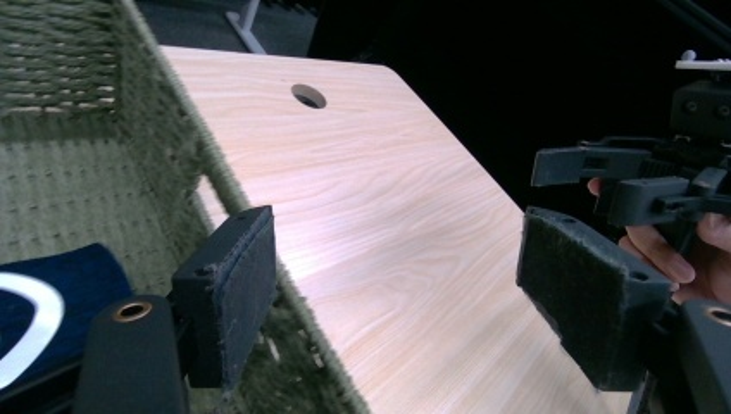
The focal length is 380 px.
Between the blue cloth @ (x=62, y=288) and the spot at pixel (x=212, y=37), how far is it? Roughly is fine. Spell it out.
One hundred eighty-five centimetres
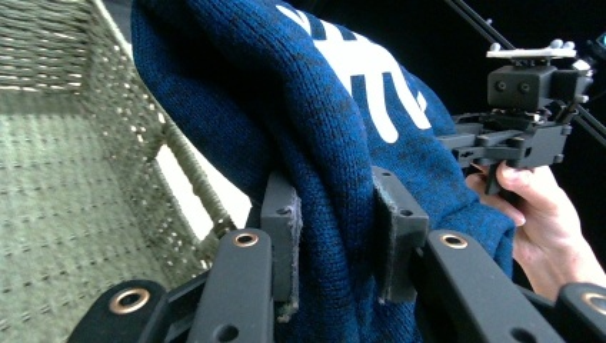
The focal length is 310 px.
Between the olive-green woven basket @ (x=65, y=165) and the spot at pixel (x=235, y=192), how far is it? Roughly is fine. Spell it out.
Seventeen centimetres
